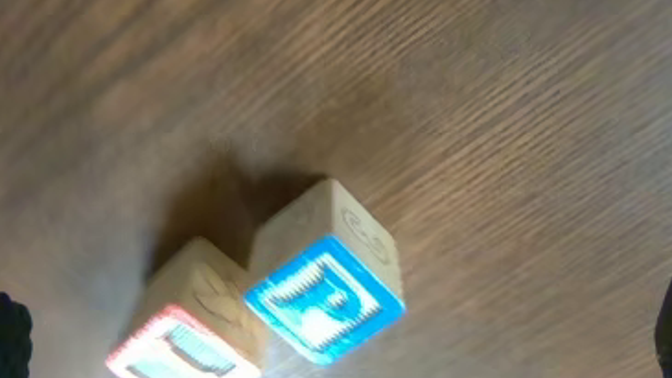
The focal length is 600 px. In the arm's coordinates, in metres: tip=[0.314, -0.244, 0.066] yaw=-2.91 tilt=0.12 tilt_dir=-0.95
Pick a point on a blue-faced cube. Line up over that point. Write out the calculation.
Blue-faced cube: at (326, 297)
Going straight down, the gripper lands at: (334, 145)
Error right in the image: about -0.001 m
Error up in the image: about -0.029 m
Image right, in the arm's axes = (cos(yaw), sin(yaw)) = (cos(-2.91), sin(-2.91)) = (-0.973, -0.230)
Image up, in the arm's axes = (-sin(yaw), cos(yaw)) = (0.230, -0.973)
Move = error right * image right + error up * image up = -0.001 * (-0.973, -0.230) + (-0.029) * (0.230, -0.973) = (-0.006, 0.028) m
Goal = tip + move = (0.314, -0.244) + (-0.006, 0.028) = (0.308, -0.216) m
Distance to move = sqrt((-0.006)^2 + 0.028^2) = 0.029 m
Lined up before moving (within 0.02 m)? 0.029 >= 0.02, so no
